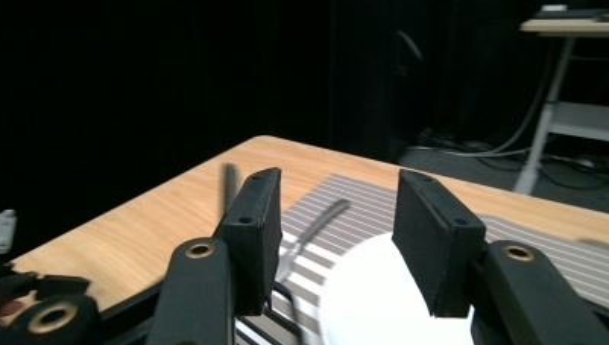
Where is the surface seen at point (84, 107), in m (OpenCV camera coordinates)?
(-0.707, -0.210, 1.064)

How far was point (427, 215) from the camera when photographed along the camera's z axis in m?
0.082

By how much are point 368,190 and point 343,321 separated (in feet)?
0.736

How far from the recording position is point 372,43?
4.715ft

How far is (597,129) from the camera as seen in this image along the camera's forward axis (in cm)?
138.2

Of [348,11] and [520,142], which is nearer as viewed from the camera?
[348,11]

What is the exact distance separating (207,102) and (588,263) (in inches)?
54.32

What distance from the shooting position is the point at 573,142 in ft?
5.653

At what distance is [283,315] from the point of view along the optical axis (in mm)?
299

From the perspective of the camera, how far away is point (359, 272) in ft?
1.052

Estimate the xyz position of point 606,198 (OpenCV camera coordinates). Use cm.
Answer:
(132.5, 11.3, 141.0)

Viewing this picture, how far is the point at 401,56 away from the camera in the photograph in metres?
1.488

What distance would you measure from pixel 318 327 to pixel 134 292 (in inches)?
7.61

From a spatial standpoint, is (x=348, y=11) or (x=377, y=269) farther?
(x=348, y=11)

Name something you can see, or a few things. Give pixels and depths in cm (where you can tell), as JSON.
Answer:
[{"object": "knife", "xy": [312, 231], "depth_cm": 39.3}, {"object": "blurred spoon handle", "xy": [230, 180]}]

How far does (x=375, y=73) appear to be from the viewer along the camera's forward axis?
1.486 meters

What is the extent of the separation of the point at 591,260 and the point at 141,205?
0.543m

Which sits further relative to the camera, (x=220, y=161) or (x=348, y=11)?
(x=348, y=11)
